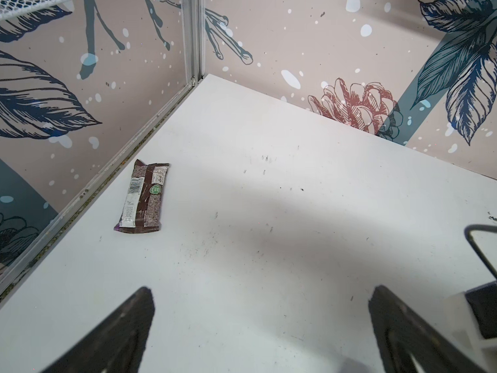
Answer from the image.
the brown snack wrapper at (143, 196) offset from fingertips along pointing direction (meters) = 0.239
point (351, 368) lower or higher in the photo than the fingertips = lower
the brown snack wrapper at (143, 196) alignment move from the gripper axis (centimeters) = left: 18.9 and down: 10.9
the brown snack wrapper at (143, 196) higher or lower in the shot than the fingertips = higher
